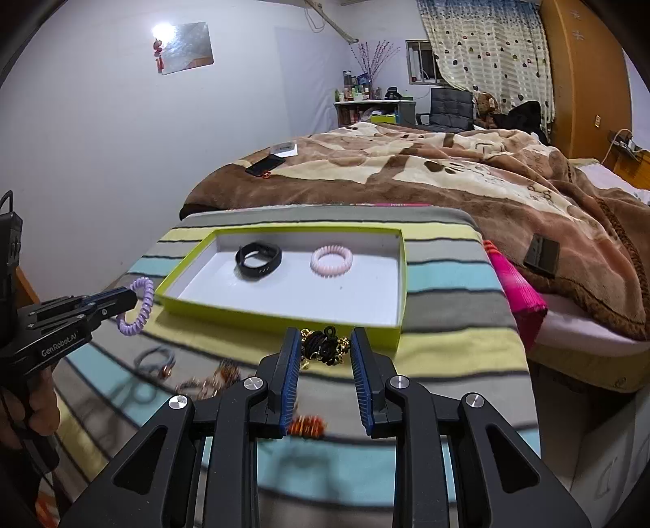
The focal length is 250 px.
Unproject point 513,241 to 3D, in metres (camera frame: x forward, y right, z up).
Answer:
(0.404, 0.391, 0.066)

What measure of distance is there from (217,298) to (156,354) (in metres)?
0.10

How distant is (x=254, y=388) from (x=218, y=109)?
1.86 metres

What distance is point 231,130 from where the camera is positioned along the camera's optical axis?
4.928 feet

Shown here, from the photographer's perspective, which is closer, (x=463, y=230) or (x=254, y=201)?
(x=463, y=230)

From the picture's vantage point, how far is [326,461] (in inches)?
5.40

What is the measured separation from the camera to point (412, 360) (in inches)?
7.50

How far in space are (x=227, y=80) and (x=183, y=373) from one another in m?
1.89

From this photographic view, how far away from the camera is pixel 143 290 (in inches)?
7.20

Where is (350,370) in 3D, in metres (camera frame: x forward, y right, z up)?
(0.194, 0.022, -0.080)

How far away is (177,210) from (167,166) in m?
0.31

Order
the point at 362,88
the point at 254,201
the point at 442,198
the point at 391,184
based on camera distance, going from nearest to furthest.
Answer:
the point at 442,198, the point at 391,184, the point at 254,201, the point at 362,88

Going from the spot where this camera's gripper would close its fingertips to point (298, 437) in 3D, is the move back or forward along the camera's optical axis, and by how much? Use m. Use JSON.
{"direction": "forward", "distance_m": 0.024}

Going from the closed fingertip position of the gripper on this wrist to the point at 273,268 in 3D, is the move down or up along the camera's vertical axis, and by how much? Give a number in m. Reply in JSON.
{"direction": "up", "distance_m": 0.042}

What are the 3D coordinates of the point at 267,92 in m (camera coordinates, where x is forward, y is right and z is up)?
(1.574, -0.443, 1.430)

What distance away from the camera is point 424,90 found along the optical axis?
1.90 m

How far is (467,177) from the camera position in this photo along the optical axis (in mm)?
631

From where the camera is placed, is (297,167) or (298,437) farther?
(297,167)

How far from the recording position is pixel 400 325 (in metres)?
0.18

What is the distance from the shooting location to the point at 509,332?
186 mm

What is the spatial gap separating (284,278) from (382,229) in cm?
13.2

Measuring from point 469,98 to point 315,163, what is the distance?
6.401ft

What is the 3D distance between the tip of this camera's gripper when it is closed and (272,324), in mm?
101

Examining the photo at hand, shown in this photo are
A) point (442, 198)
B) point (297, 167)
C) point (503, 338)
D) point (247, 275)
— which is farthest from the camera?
point (297, 167)

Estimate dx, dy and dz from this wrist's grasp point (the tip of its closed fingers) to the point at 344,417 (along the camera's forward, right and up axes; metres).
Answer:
(0.034, 0.015, -0.070)

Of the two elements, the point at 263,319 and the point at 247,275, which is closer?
the point at 263,319

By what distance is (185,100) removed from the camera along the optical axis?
1129mm
